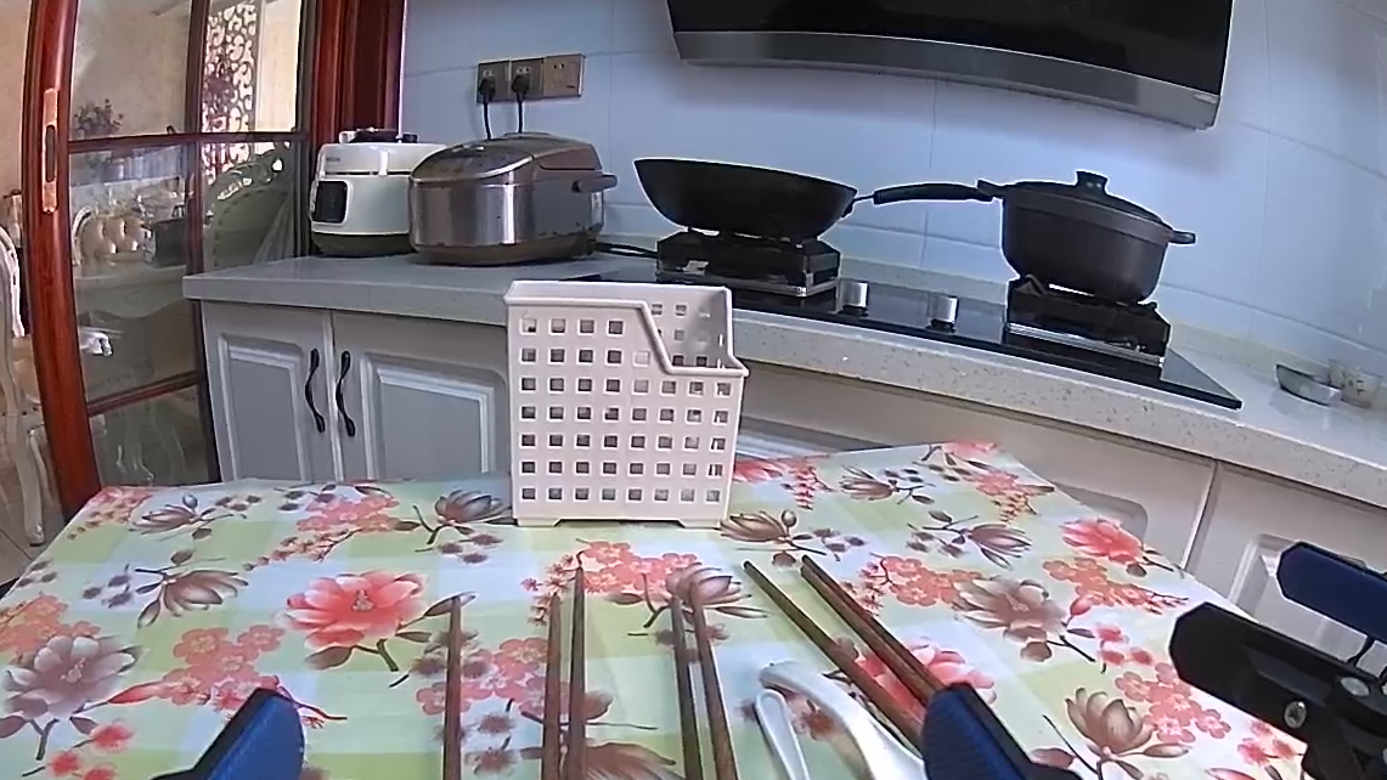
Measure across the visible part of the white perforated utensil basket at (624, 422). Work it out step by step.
Real size ≈ 14.1 cm
Edge pixels: (508, 401), (740, 404)
Size in the image = √((740 - 508)² + (404 - 401)²) = 232 px
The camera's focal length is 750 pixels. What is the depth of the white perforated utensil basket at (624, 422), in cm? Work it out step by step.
Distance = focal length × real size / size in the image = 750 × 14.1 / 232 = 45.6 cm
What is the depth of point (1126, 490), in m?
0.594
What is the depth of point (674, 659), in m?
0.351
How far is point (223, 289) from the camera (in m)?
1.101
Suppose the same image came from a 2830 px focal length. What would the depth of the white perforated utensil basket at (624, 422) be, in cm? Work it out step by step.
Distance = focal length × real size / size in the image = 2830 × 14.1 / 232 = 172.0 cm
